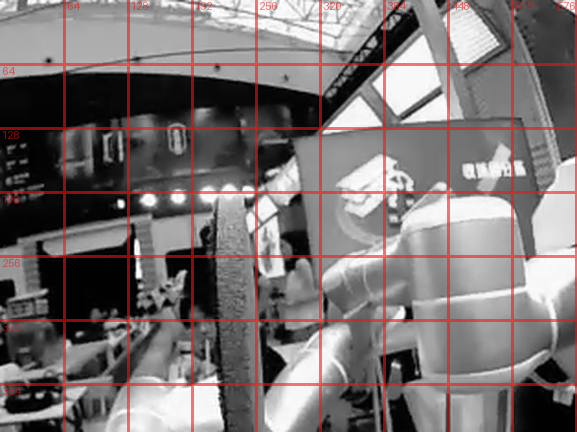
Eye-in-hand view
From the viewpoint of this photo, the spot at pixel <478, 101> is 2.5 m away.
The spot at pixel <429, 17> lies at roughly 1.9 m from the camera.
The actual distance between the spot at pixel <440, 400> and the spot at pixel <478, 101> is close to 2.0 m.
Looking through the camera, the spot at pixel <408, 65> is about 3.4 m away.
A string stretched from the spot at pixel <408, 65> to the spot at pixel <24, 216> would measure 5.4 m.
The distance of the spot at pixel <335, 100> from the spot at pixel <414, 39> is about 3.1 m.
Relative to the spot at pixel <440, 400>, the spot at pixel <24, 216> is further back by 3.1 m.
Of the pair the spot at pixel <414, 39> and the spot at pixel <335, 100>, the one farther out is the spot at pixel <335, 100>.
